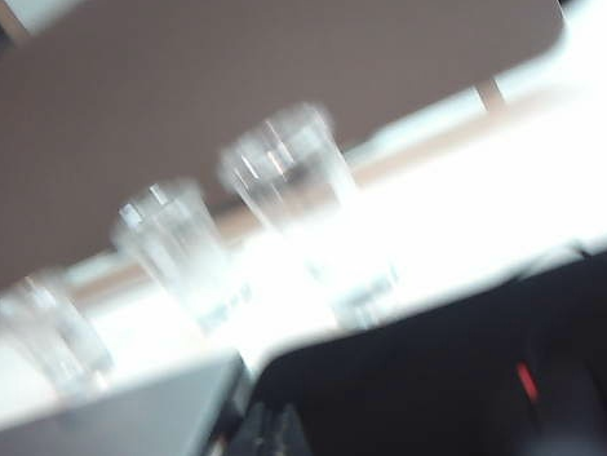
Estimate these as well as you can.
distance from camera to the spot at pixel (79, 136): 33.5 inches.
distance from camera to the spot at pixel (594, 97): 22.1 inches.
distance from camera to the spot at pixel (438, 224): 20.6 inches.
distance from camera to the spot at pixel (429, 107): 27.8 inches.
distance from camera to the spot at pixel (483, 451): 11.8 inches.
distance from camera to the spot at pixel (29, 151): 34.9 inches.
